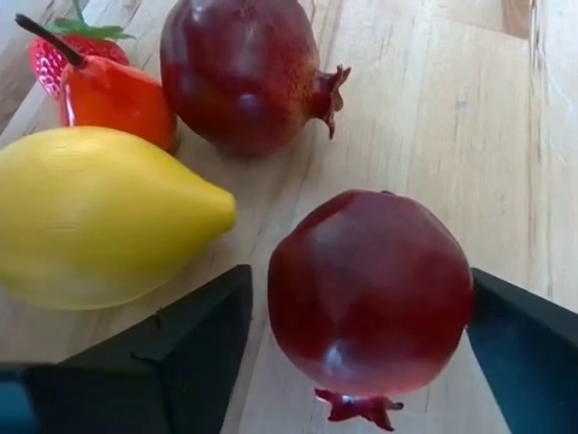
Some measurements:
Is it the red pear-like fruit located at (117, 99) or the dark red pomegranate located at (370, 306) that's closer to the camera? That's the dark red pomegranate.
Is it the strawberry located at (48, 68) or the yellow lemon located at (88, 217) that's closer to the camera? That's the yellow lemon.
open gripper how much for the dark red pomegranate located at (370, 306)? Approximately 4.6 centimeters.
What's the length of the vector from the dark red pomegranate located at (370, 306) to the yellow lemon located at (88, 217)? I get 6.7 centimeters.
